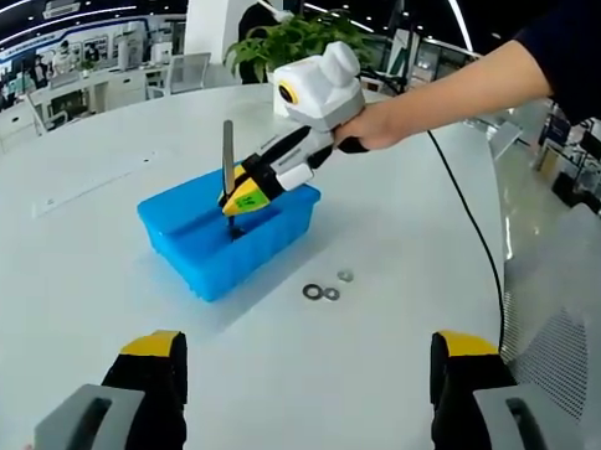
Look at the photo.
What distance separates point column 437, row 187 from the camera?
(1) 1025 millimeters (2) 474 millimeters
(2)

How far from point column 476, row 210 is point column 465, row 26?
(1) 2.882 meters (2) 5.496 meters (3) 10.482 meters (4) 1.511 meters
(2)

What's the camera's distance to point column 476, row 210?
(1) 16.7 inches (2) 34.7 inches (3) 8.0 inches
(1)

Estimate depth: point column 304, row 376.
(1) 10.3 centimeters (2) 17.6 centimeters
(2)

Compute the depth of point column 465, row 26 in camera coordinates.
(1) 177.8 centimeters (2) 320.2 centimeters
(2)

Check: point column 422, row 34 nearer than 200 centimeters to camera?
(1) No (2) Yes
(1)

